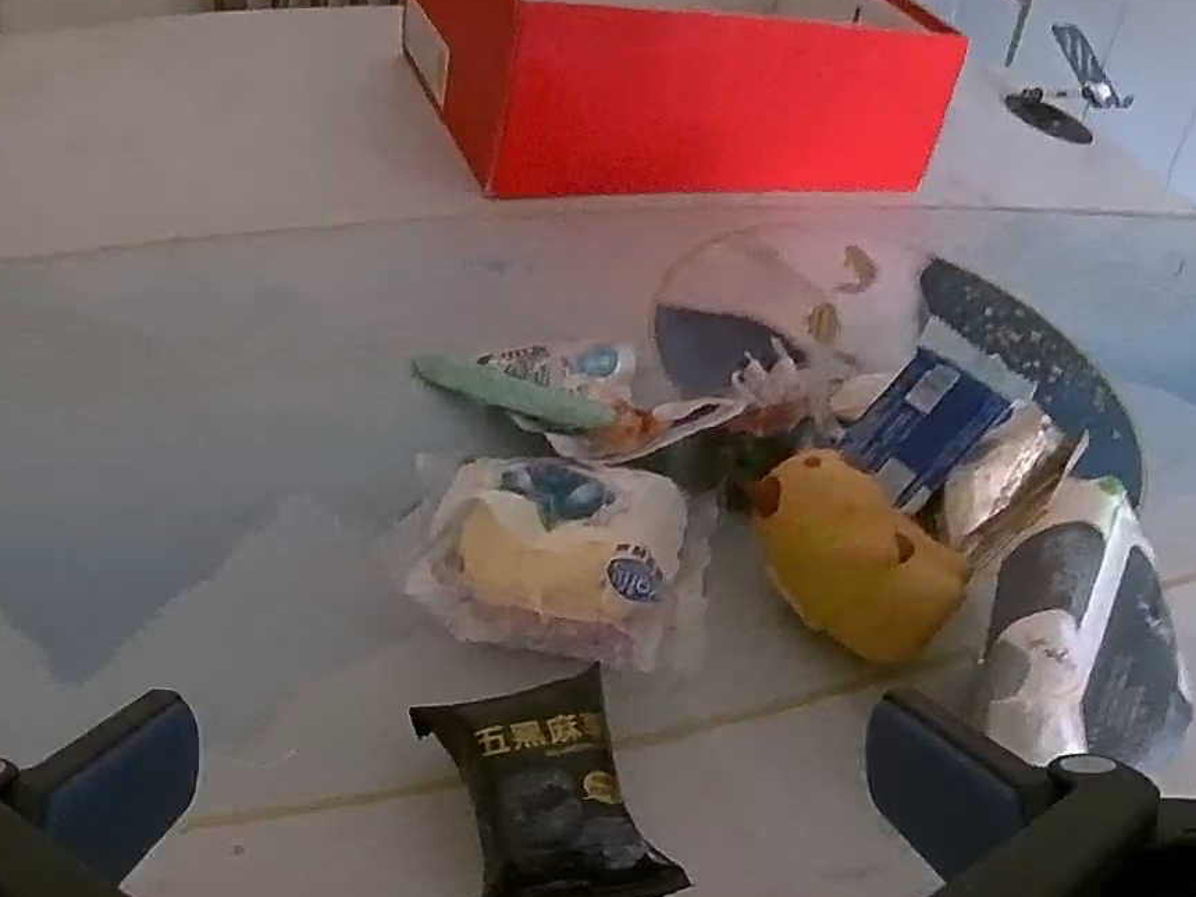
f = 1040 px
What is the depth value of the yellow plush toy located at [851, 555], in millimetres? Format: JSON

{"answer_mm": 307}

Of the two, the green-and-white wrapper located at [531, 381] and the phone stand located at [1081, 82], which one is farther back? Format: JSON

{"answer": "phone stand"}

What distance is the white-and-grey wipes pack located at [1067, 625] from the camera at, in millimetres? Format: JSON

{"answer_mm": 254}

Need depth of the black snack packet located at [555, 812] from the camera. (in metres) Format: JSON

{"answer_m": 0.246}

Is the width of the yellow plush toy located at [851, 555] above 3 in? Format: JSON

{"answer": false}

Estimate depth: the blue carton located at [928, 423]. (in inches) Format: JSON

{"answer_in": 14.0}

